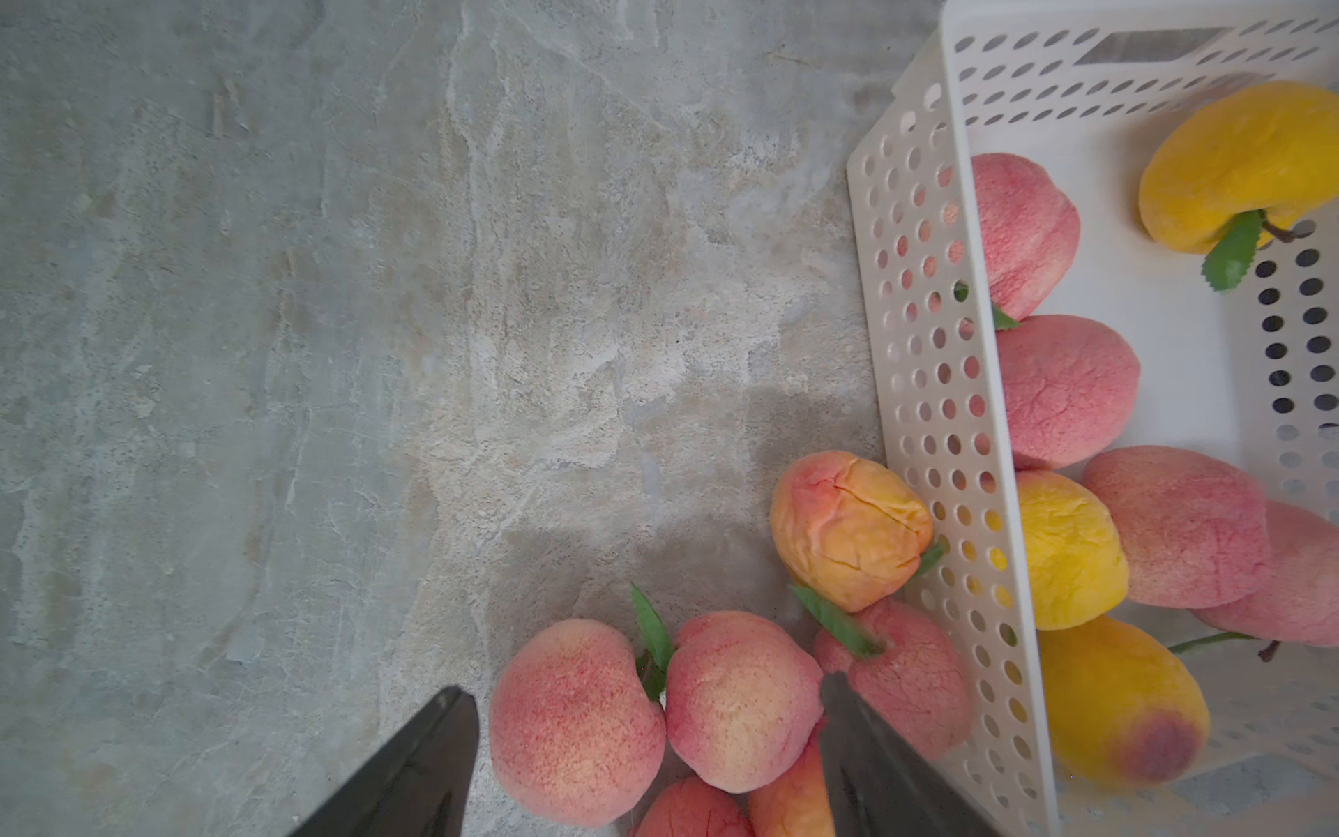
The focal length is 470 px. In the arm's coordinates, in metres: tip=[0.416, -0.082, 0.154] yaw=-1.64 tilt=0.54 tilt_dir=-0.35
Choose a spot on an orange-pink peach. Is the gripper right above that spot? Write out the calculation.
Orange-pink peach: pixel (741, 684)
Where the gripper would land: (608, 557)
Error right in the image: about 0.047 m
Error up in the image: about -0.035 m
Image right, in the arm's axes = (cos(yaw), sin(yaw)) = (cos(-1.64), sin(-1.64)) = (-0.069, -0.998)
Image up, in the arm's axes = (-sin(yaw), cos(yaw)) = (0.998, -0.069)
Move = error right * image right + error up * image up = 0.047 * (-0.069, -0.998) + (-0.035) * (0.998, -0.069) = (-0.038, -0.044) m
Goal = tip + move = (0.416, -0.082) + (-0.038, -0.044) = (0.378, -0.126) m
Distance to move = sqrt((-0.038)^2 + (-0.044)^2) = 0.058 m
Lined up (within 0.02 m)? 0.058 >= 0.02, so no
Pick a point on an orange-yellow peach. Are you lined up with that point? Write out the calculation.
Orange-yellow peach: pixel (574, 719)
Where the gripper would land: (608, 557)
Error right in the image: about -0.016 m
Error up in the image: about -0.042 m
Image right, in the arm's axes = (cos(yaw), sin(yaw)) = (cos(-1.64), sin(-1.64)) = (-0.069, -0.998)
Image up, in the arm's axes = (-sin(yaw), cos(yaw)) = (0.998, -0.069)
Move = error right * image right + error up * image up = -0.016 * (-0.069, -0.998) + (-0.042) * (0.998, -0.069) = (-0.041, 0.019) m
Goal = tip + move = (0.416, -0.082) + (-0.041, 0.019) = (0.375, -0.063) m
Distance to move = sqrt((-0.041)^2 + 0.019^2) = 0.045 m
Lined up (within 0.02 m)? 0.045 >= 0.02, so no
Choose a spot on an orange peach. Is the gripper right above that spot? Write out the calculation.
Orange peach: pixel (909, 681)
Where the gripper would land: (608, 557)
Error right in the image: about 0.122 m
Error up in the image: about -0.043 m
Image right, in the arm's axes = (cos(yaw), sin(yaw)) = (cos(-1.64), sin(-1.64)) = (-0.069, -0.998)
Image up, in the arm's axes = (-sin(yaw), cos(yaw)) = (0.998, -0.069)
Move = error right * image right + error up * image up = 0.122 * (-0.069, -0.998) + (-0.043) * (0.998, -0.069) = (-0.051, -0.119) m
Goal = tip + move = (0.416, -0.082) + (-0.051, -0.119) = (0.365, -0.201) m
Distance to move = sqrt((-0.051)^2 + (-0.119)^2) = 0.129 m
Lined up (within 0.02 m)? 0.129 >= 0.02, so no
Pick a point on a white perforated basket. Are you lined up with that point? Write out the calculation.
White perforated basket: pixel (1067, 82)
Where the gripper would land: (608, 557)
Error right in the image: about 0.219 m
Error up in the image: about 0.216 m
Image right, in the arm's axes = (cos(yaw), sin(yaw)) = (cos(-1.64), sin(-1.64)) = (-0.069, -0.998)
Image up, in the arm's axes = (-sin(yaw), cos(yaw)) = (0.998, -0.069)
Move = error right * image right + error up * image up = 0.219 * (-0.069, -0.998) + 0.216 * (0.998, -0.069) = (0.200, -0.233) m
Goal = tip + move = (0.416, -0.082) + (0.200, -0.233) = (0.616, -0.315) m
Distance to move = sqrt(0.200^2 + (-0.233)^2) = 0.307 m
Lined up (within 0.02 m)? 0.307 >= 0.02, so no
